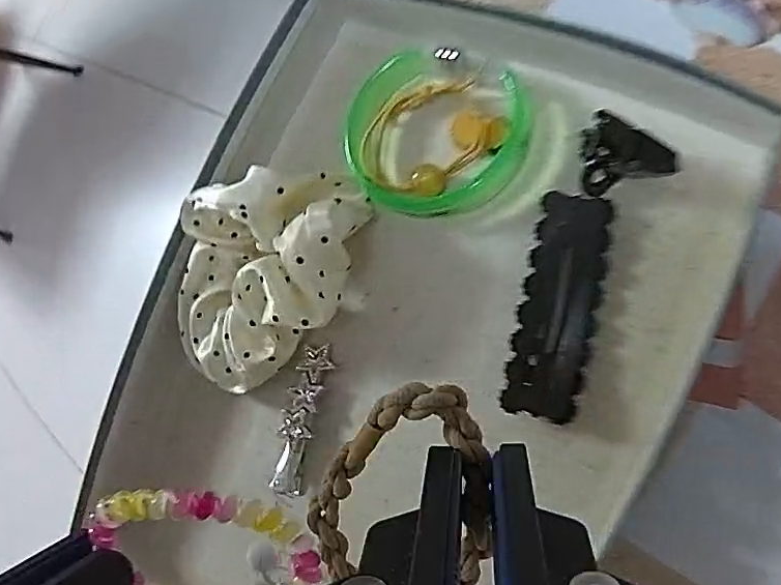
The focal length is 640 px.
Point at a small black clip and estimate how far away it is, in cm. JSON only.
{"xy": [615, 153], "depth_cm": 21.3}
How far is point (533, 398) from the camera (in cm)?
22.1
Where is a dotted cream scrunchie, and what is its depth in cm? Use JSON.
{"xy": [265, 274], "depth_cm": 22.7}
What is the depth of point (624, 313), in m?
0.226
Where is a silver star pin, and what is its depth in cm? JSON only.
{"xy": [301, 429], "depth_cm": 25.0}
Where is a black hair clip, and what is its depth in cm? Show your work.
Location: (559, 314)
Edges: (514, 413), (634, 125)
Apparent size = sqrt((634 - 514)**2 + (413 - 125)**2) = 312 px
Real size ~ 11.0 cm
Depth = focal length * real size / apparent size = 640 * 11.0 / 312 = 22.6 cm
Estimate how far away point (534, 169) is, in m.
0.244
